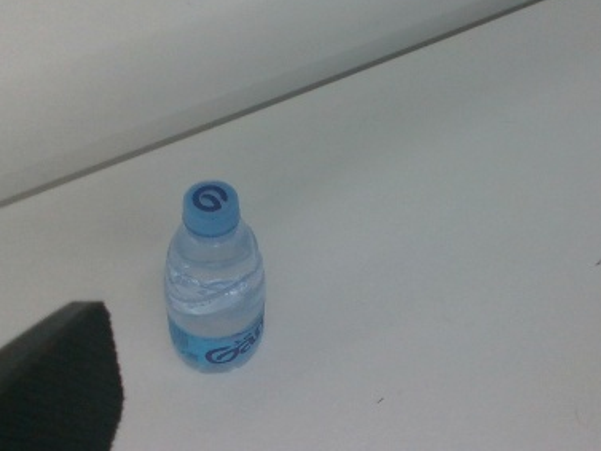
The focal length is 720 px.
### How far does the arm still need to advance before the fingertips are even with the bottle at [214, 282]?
around 11.5 inches

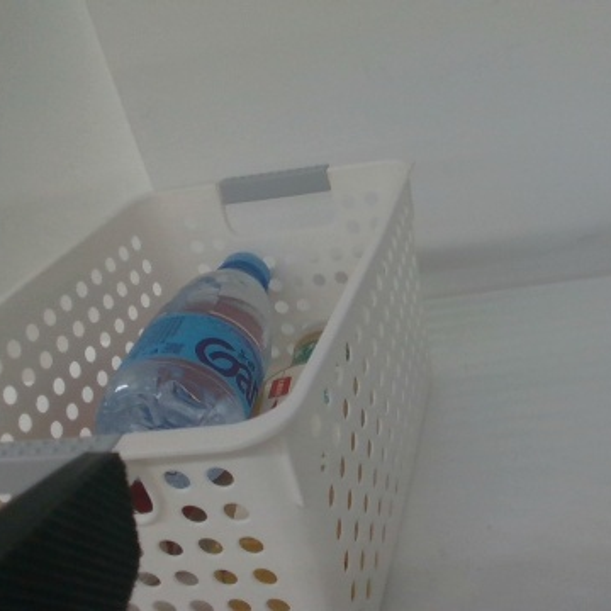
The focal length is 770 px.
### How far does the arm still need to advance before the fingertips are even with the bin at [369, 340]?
around 7.4 inches

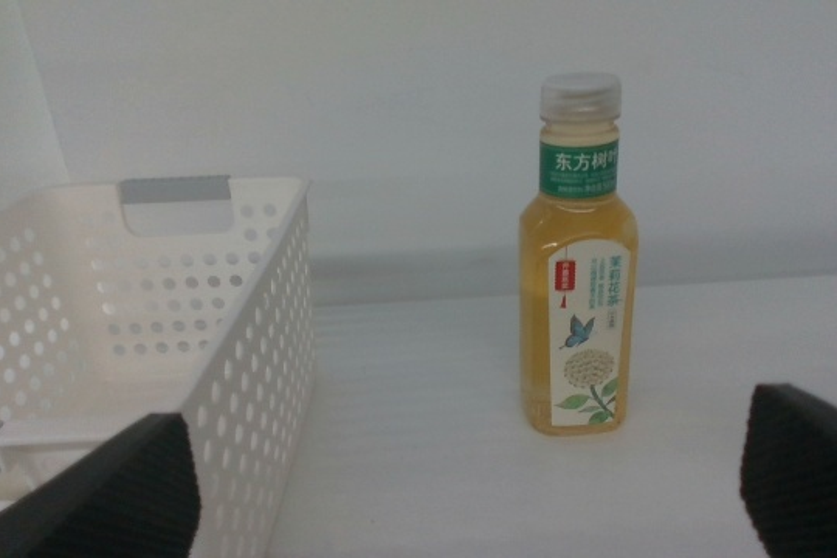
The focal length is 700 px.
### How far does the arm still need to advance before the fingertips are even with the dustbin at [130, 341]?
around 13.6 inches

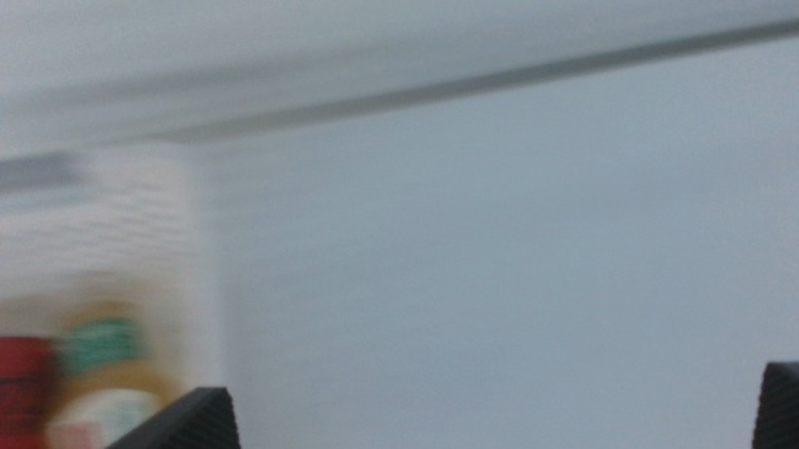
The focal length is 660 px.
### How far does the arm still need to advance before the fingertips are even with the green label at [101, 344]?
around 9.9 inches

